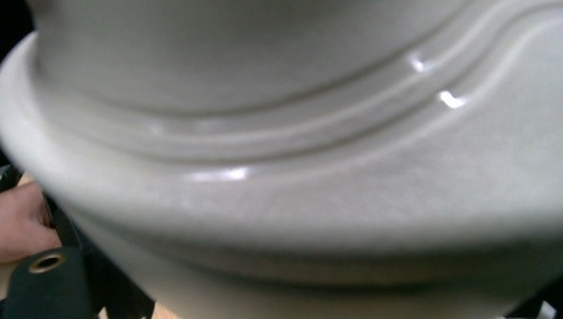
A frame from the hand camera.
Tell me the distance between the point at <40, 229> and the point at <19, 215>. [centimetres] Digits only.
1.7

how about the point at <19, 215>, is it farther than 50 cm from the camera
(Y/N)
N

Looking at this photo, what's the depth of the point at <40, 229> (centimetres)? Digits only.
22.6

